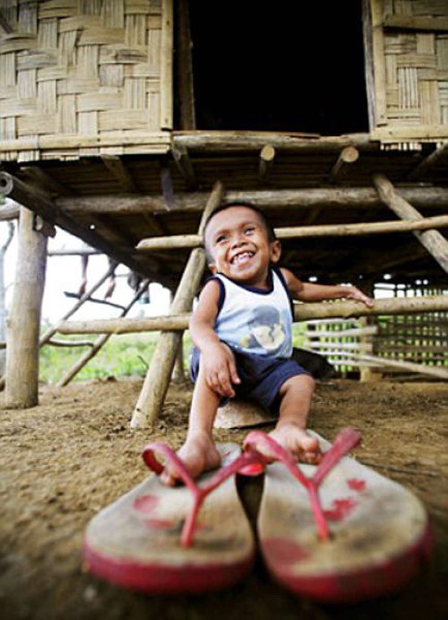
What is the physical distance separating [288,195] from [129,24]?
1.67m

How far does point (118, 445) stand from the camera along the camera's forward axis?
1619 mm

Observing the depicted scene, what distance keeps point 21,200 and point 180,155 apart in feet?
4.27

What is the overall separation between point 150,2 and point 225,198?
57.0 inches

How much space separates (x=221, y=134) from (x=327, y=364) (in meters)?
4.10

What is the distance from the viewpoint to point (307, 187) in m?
3.27

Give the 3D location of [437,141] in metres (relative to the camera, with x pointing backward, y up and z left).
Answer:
(-2.55, 1.17, -1.48)

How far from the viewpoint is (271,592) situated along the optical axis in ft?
1.92

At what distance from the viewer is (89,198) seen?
3.20 meters

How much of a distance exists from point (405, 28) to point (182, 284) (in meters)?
2.41

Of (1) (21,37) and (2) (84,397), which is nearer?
(1) (21,37)

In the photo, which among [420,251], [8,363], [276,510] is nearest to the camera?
[276,510]

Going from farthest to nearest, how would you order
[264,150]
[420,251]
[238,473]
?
1. [420,251]
2. [264,150]
3. [238,473]

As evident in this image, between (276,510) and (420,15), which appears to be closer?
(276,510)

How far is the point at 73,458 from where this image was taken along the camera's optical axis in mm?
1440

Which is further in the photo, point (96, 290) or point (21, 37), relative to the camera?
point (96, 290)

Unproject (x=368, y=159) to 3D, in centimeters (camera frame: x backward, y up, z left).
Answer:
(-284, 116, -112)

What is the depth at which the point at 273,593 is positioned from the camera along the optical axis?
0.58m

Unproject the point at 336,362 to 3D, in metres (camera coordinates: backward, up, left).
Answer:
(-7.38, -1.05, -2.26)

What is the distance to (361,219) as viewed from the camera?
3955 mm

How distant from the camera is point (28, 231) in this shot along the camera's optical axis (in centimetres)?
320

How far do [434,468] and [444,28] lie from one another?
2.98 meters

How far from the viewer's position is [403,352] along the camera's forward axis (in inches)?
268
